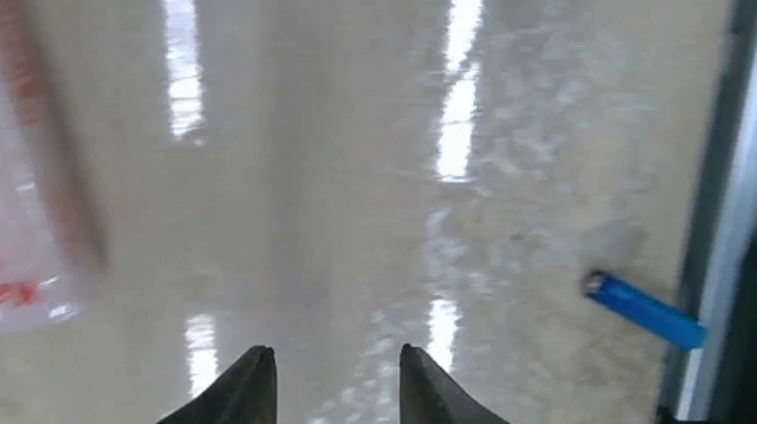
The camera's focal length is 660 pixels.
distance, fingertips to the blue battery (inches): 4.2
